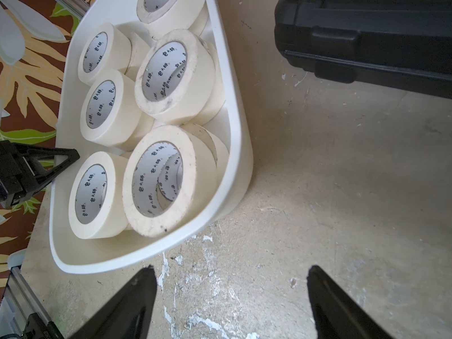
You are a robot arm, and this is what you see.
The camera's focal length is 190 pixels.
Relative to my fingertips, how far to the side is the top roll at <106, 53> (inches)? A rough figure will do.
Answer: 8 in left.
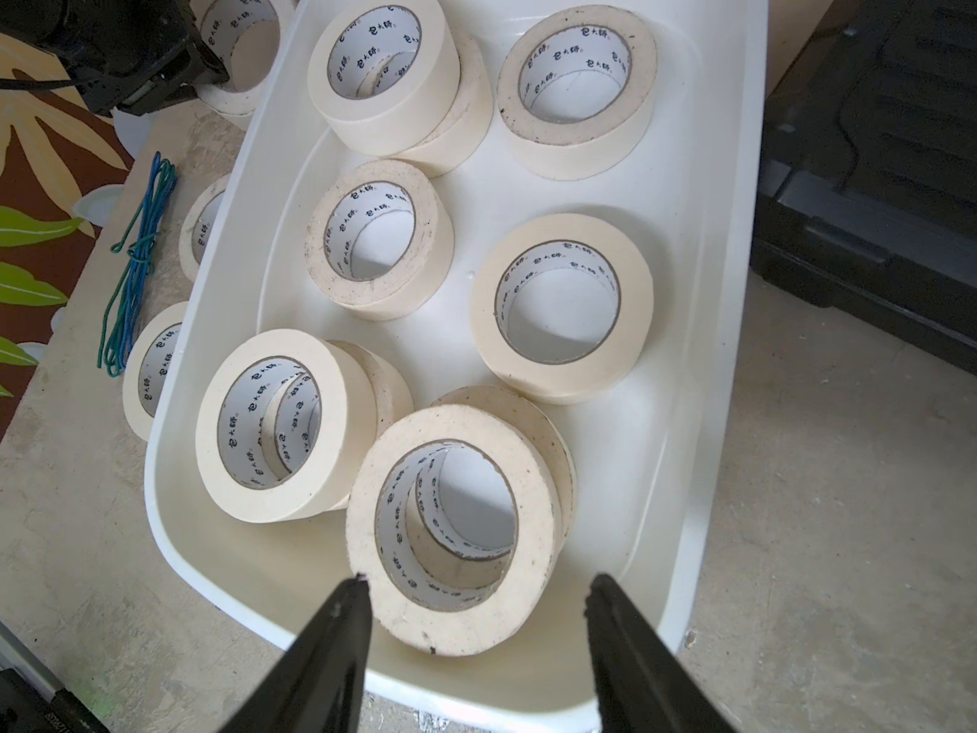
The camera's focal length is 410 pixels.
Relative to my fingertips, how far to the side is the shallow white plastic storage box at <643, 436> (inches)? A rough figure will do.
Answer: 4 in right.
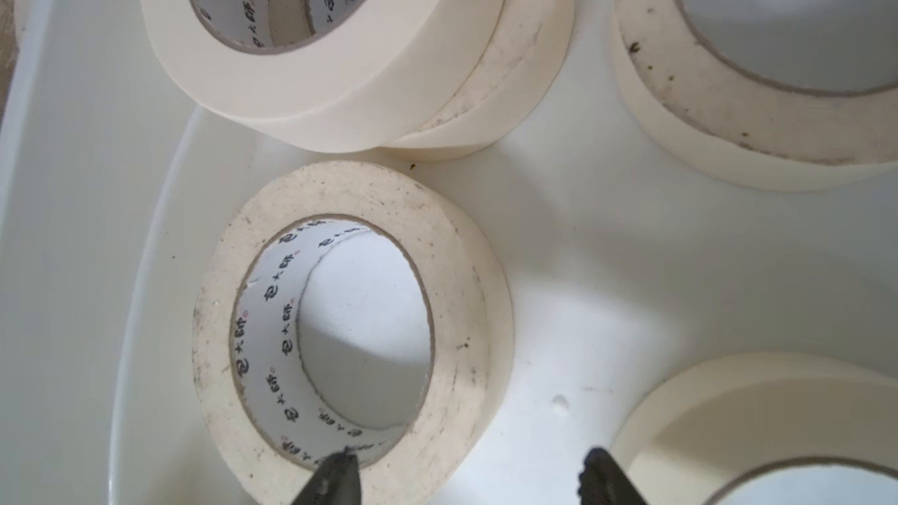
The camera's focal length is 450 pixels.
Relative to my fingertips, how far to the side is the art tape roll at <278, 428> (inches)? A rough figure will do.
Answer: 3 in left.
